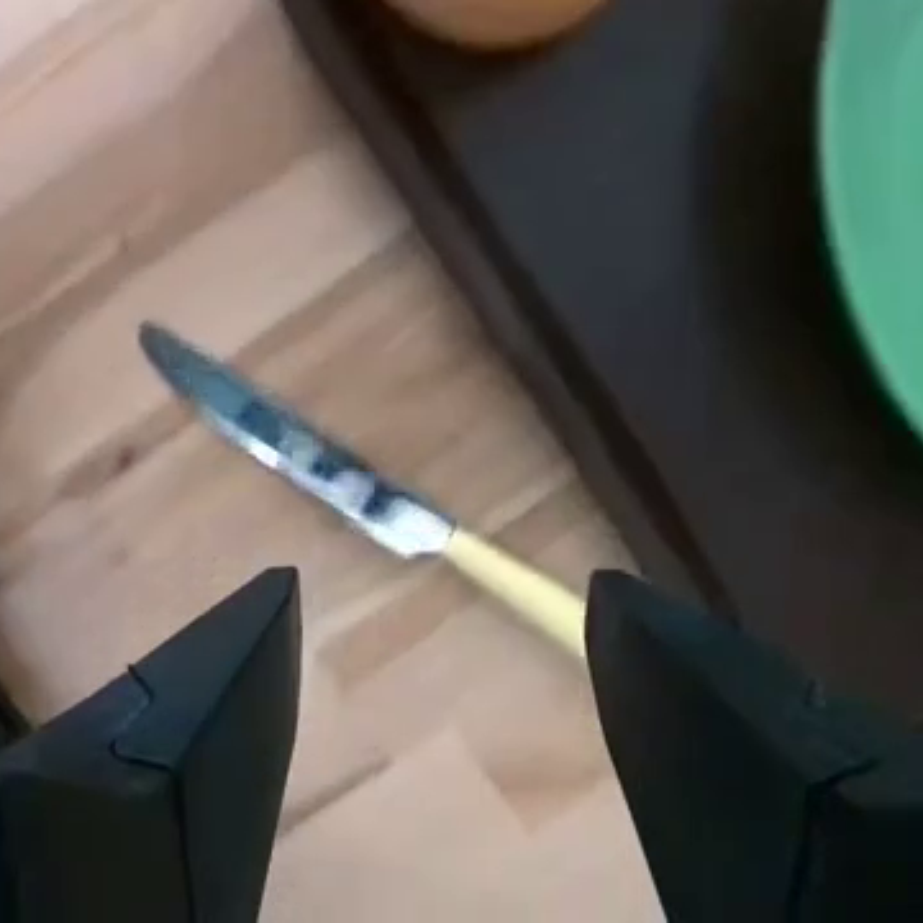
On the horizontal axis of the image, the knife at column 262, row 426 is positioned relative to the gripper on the left.
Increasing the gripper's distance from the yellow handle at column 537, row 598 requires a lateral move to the left.
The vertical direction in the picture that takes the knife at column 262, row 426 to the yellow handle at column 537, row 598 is down.
